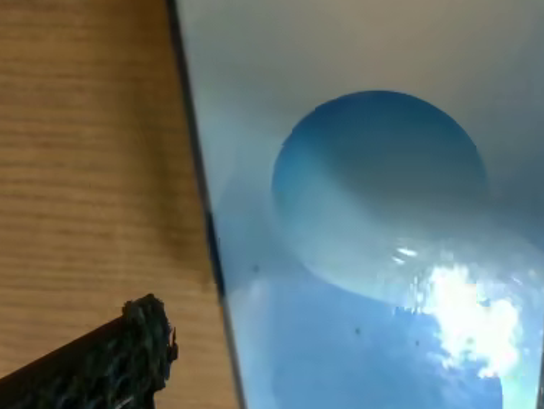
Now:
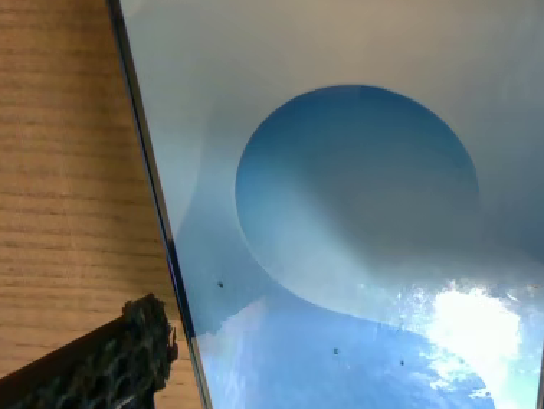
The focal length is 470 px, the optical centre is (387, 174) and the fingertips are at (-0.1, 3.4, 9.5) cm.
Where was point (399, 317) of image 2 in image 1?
[415, 299]
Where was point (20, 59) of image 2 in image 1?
[84, 68]
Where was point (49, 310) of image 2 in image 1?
[97, 293]
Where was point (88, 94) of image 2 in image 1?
[142, 99]
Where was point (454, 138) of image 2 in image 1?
[467, 139]
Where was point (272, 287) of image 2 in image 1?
[300, 268]
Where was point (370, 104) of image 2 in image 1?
[395, 107]
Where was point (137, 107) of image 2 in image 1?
[191, 110]
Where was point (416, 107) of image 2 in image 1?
[435, 110]
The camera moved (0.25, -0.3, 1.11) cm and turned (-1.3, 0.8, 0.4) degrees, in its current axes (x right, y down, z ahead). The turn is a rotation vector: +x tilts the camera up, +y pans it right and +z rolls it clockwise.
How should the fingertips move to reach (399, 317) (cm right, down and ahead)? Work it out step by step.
Same point in image 1: (415, 299)
Lens distortion: small
Without the rotation = (415, 299) rotated by (1.3, -0.8, -0.4) degrees = (409, 287)
Parallax in y = 287 - 317 = -30 px
Pixels from centre = 287 - 174 = 113 px
Depth = (focal length · move down - pixels from centre · move ahead) / parallax = (470 · (-0.3) - 113 · 1.11) / (-30) = (-141 - 125.43) / (-30) = -266.43 / (-30) = 8.9 cm
Right of the camera = (x - centre x) · depth / focal length = (399 - 387) · 8.9 / 470 = 0.2 cm
Down from the camera = (y - centre y) · depth / focal length = (317 - 174) · 8.9 / 470 = 2.7 cm
Offset = (right, down, depth) - fingertips = (0.2, 2.7, 8.9) - (-0.1, 3.4, 9.5) = (0.3, -0.7, -0.6) cm
Would closing now pinch that exact spot? yes
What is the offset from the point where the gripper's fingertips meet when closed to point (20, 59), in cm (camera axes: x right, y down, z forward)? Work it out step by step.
Same point in image 1: (84, 68)
Lens distortion: small
Without the rotation = (84, 68) rotated by (1.3, -0.8, -0.4) degrees = (72, 58)
Parallax in x = 72 - 20 = 52 px
Pixels from centre = 72 - 387 = -315 px
Depth = (focal length · move right - pixels from centre · move ahead) / parallax = (470 · 0.25 - (-315) · 1.11) / 52 = (117.5 - (-349.65)) / 52 = 467.15 / 52 = 9.0 cm
Right of the camera = (x - centre x) · depth / focal length = (20 - 387) · 9.0 / 470 = -7.0 cm
Down from the camera = (y - centre y) · depth / focal length = (59 - 174) · 9.0 / 470 = -2.2 cm
Offset = (right, down, depth) - fingertips = (-7.0, -2.2, 9.0) - (-0.1, 3.4, 9.5) = (-6.9, -5.6, -0.5) cm
Would closing now pinch that exact spot? no
